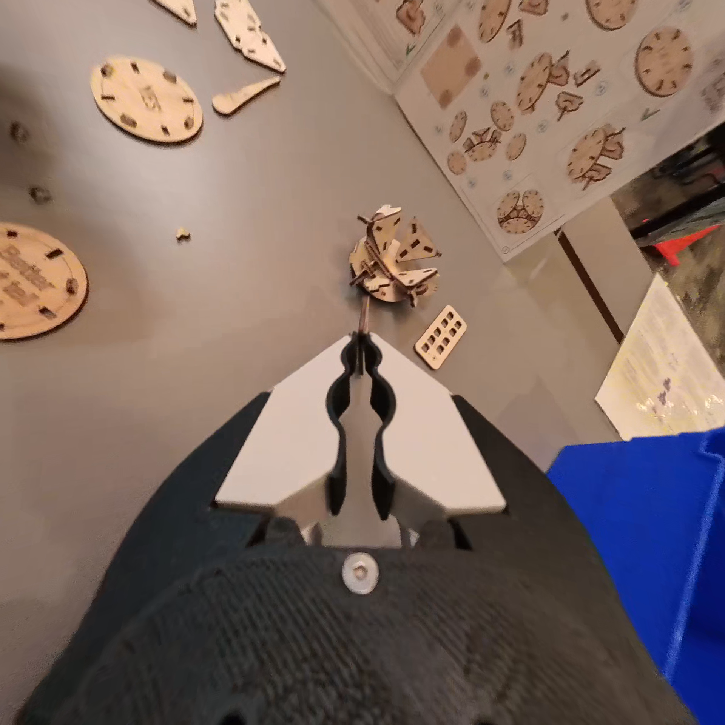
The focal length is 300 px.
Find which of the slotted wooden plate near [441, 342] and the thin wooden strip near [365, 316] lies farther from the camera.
slotted wooden plate
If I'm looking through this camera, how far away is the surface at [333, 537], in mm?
169
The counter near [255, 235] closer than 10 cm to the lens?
nope
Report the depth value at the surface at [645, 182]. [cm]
231.8
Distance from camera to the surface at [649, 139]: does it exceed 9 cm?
yep
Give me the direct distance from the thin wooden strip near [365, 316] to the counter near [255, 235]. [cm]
8.5
